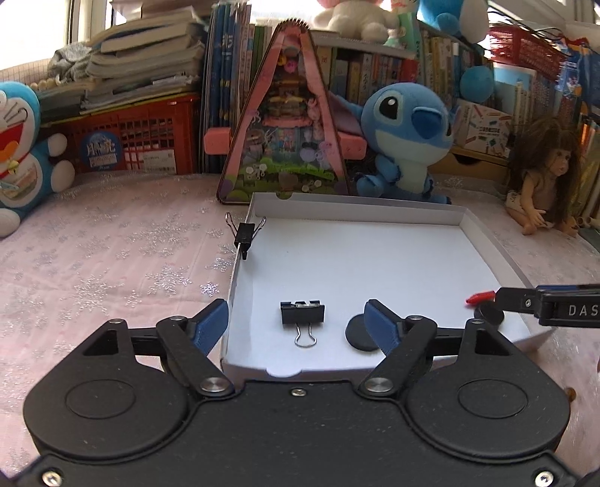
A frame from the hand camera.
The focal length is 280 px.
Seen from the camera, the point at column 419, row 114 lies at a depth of 32.2 centimetres.
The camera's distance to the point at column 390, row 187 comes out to 37.8 centimetres.
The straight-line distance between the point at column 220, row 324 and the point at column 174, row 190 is 32.8 centimetres.
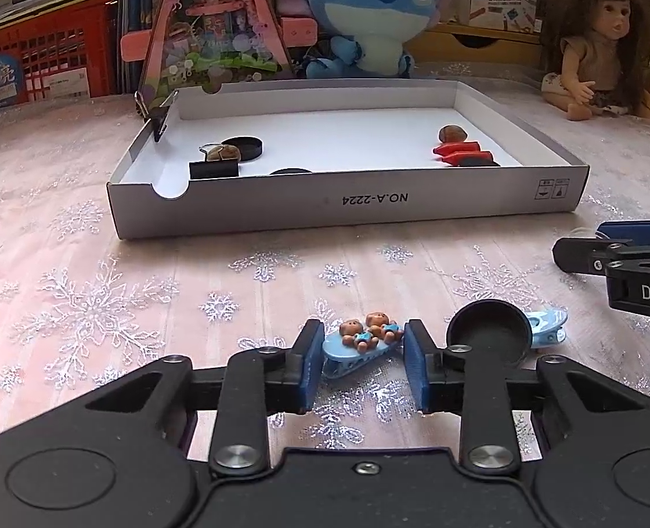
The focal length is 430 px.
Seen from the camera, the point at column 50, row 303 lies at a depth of 18.7 centimetres.
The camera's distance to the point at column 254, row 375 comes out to 9.2 centimetres.
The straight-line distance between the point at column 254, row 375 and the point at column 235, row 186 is 14.7 centimetres.
